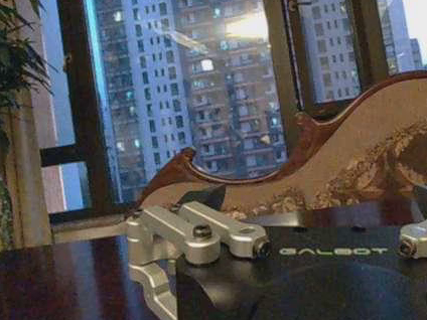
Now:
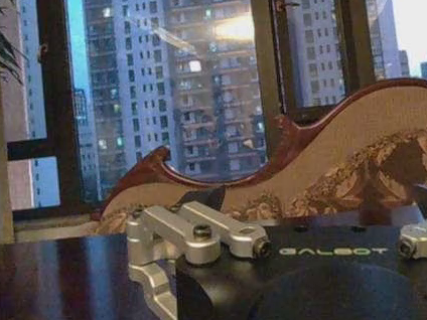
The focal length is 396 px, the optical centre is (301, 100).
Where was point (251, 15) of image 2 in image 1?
[263, 13]
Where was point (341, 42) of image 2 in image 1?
[353, 34]
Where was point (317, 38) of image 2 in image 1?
[327, 31]
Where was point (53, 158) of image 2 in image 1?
[82, 162]
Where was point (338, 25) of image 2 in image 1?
[349, 18]
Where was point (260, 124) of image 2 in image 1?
[274, 119]
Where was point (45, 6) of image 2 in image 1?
[66, 17]
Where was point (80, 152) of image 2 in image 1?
[107, 155]
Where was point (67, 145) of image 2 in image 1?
[95, 149]
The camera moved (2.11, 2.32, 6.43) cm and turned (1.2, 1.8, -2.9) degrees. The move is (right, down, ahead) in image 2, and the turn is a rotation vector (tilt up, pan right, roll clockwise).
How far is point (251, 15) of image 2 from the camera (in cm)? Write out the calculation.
In image 1: (263, 13)
Lens distortion: small
With the camera's turn undone = (263, 13) rotated by (-1.2, -1.8, 2.9) degrees = (255, 19)
Parallax in x = 255 - 251 = 4 px, too small to triangulate
Depth ≈ 251.3 cm
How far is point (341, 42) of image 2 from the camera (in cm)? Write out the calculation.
In image 1: (353, 34)
Lens distortion: small
With the camera's turn undone = (353, 34) rotated by (-1.2, -1.8, 2.9) degrees = (343, 45)
Parallax in y = 45 - 42 = 3 px, too small to triangulate
Depth ≈ 242.2 cm
